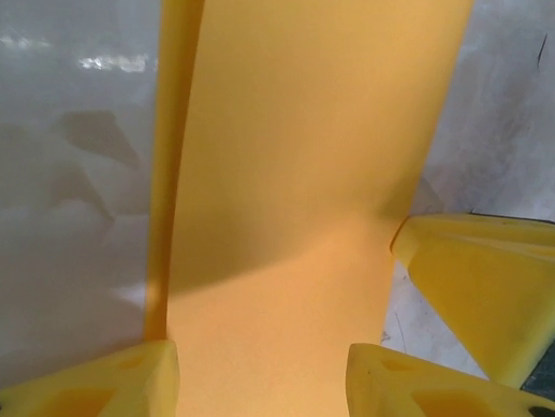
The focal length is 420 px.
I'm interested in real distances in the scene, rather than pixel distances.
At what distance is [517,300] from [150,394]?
0.076 m

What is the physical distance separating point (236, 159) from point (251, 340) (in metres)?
0.054

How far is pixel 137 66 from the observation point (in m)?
0.070

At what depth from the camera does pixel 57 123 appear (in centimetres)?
6.5

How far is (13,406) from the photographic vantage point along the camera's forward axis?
0.062 metres

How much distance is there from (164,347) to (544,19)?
0.181m

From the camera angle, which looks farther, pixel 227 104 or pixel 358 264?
pixel 358 264

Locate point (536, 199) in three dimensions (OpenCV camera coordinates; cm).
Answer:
(14.5, -0.5, 24.1)

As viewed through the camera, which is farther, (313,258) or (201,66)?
(313,258)

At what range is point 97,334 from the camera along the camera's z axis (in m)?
0.084

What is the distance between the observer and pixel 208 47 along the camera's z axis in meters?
0.078

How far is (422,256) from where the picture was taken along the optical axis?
0.125m

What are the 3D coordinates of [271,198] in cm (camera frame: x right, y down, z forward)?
(-0.2, -0.2, 10.2)

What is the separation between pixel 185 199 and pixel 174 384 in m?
0.040

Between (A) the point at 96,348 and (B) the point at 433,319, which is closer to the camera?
(A) the point at 96,348

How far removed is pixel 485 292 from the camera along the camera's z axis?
0.098 metres

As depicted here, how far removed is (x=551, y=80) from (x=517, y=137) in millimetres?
30

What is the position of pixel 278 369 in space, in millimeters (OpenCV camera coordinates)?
(0, 50, 131)

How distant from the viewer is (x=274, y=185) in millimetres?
101

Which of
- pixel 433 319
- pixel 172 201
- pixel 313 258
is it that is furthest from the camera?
pixel 433 319

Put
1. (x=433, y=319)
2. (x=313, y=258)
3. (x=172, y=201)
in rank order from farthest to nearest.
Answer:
(x=433, y=319) > (x=313, y=258) > (x=172, y=201)

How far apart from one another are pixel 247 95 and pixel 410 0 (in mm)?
55

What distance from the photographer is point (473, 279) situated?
4.04 inches
